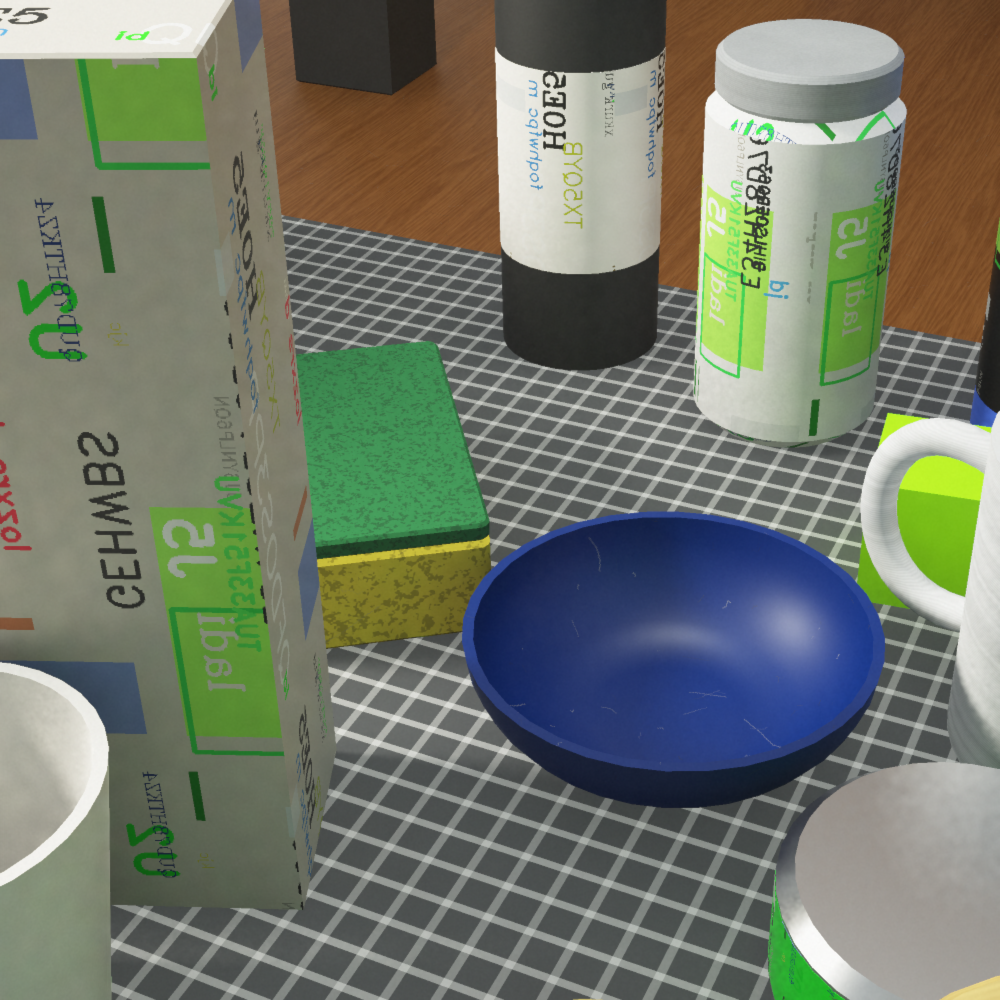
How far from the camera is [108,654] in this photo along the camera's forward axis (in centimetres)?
37.4

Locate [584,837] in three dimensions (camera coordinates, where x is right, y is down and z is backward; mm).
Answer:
(22, 86, -435)

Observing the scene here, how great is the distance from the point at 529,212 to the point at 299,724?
26.4 cm

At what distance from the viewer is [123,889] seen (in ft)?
1.362

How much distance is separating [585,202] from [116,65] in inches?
12.54

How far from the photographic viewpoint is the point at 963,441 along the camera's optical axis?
0.442 m

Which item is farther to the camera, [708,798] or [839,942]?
[708,798]

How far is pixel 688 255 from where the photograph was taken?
232.1 centimetres

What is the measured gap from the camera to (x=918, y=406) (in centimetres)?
61.1

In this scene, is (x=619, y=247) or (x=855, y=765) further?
(x=619, y=247)

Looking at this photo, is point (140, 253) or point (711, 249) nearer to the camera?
point (140, 253)

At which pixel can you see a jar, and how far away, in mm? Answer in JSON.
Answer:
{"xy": [797, 228], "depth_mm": 538}

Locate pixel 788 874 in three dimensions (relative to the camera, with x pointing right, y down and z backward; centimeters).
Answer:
(6.4, 8.3, -37.7)

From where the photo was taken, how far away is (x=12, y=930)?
324mm

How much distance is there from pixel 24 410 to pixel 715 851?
20.4 cm

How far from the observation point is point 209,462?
34.5 centimetres

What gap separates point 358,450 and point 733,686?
0.135 meters

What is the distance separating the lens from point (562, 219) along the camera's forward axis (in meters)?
0.606
